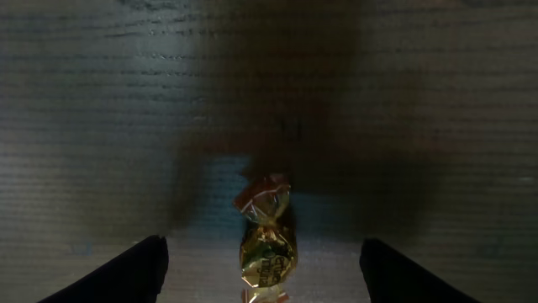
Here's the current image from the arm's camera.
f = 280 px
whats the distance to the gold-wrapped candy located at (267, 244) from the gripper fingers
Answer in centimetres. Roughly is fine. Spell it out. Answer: One centimetre.
